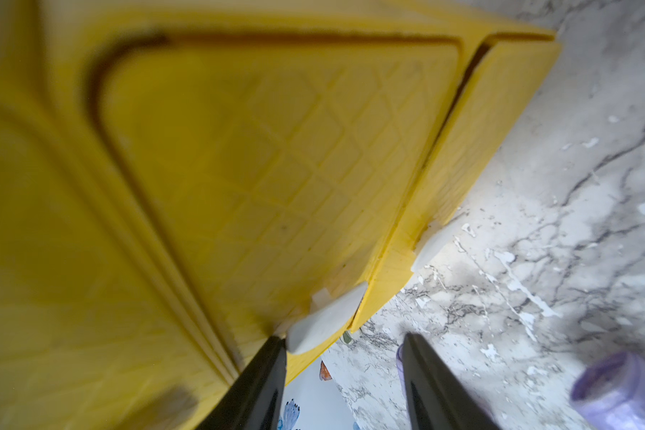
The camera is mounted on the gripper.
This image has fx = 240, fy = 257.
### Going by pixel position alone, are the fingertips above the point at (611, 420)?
Yes.

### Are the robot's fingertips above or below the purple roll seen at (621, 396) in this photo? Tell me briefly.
In the photo, the robot's fingertips are above the purple roll seen at (621, 396).

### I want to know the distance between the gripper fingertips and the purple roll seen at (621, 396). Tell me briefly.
Looks like 12.6 centimetres.

